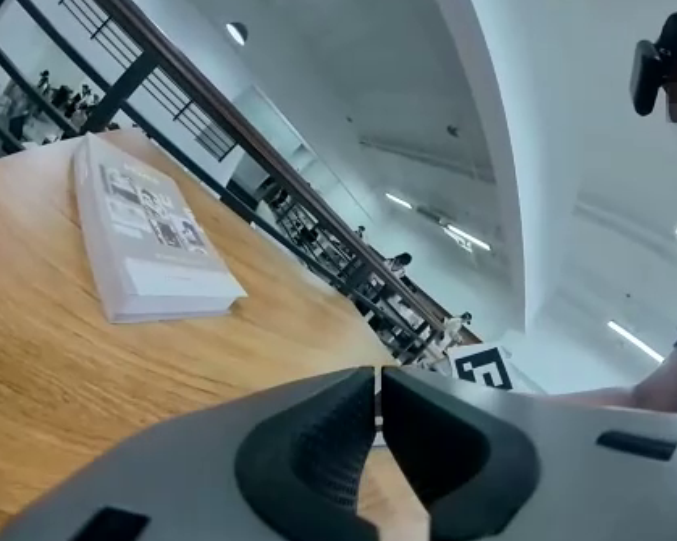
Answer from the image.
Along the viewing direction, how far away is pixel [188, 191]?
0.518m
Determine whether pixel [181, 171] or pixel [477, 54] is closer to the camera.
pixel [181, 171]
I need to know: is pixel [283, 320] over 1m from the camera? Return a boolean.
false
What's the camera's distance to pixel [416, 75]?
2.905m
